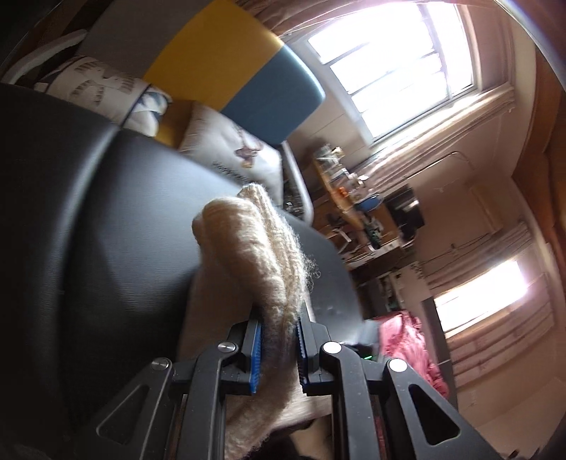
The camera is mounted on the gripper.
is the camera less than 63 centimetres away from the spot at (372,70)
no
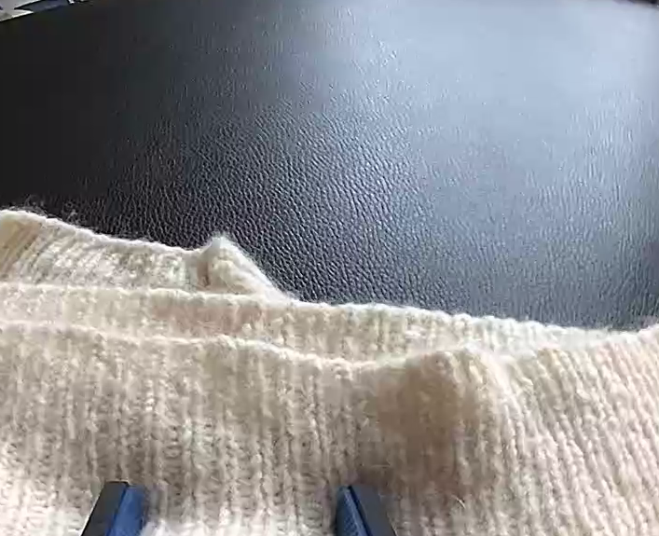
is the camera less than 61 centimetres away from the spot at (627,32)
yes
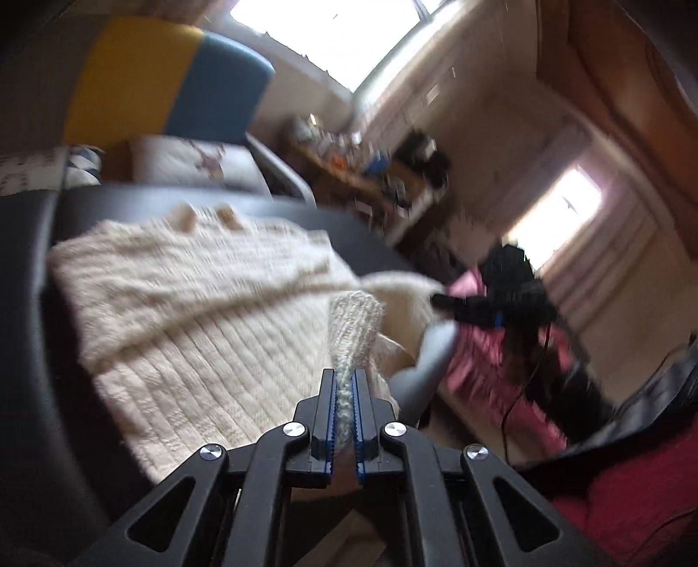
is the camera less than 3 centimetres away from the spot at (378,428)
no
